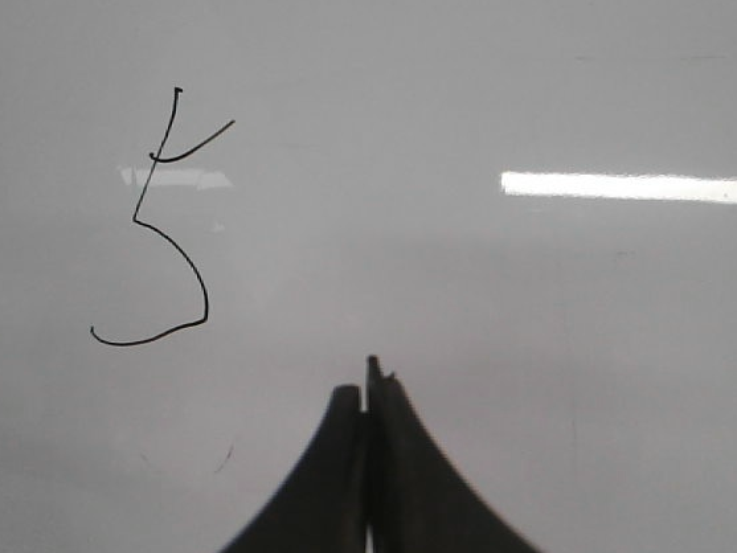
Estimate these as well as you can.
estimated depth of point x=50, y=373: 439 millimetres.
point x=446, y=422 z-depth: 369 millimetres.
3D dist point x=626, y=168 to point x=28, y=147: 369 millimetres.
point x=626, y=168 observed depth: 331 millimetres.
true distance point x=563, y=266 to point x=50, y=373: 336 millimetres.
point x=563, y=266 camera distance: 344 millimetres.
